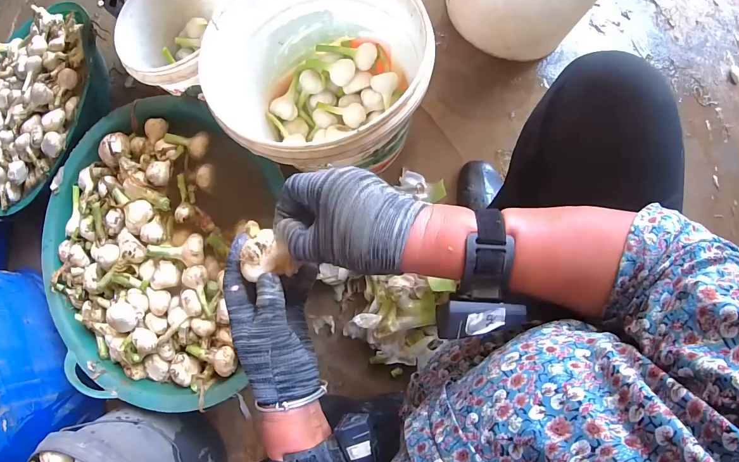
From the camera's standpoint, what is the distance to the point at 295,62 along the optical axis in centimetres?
65.1

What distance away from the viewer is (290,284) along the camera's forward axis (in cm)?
37.8

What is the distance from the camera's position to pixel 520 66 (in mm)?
670

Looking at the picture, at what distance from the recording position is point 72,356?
545mm

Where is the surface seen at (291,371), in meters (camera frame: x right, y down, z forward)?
(-0.065, 0.117, 0.306)

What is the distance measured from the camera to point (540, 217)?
274mm

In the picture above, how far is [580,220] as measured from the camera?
0.264 metres

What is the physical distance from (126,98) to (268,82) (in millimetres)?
438

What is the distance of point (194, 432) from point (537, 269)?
0.691m

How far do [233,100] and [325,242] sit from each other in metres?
0.369

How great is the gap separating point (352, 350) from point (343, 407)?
4.35 inches

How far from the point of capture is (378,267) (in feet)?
0.947

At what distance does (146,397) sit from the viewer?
55.0 cm

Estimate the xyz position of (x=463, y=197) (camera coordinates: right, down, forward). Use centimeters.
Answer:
(16.6, -6.0, 67.7)

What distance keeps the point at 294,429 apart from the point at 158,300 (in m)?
0.396

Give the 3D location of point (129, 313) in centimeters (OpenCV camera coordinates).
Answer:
(-39.5, 13.4, 54.2)

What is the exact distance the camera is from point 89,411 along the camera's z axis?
0.652 meters

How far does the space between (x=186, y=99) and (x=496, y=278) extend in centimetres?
56.1
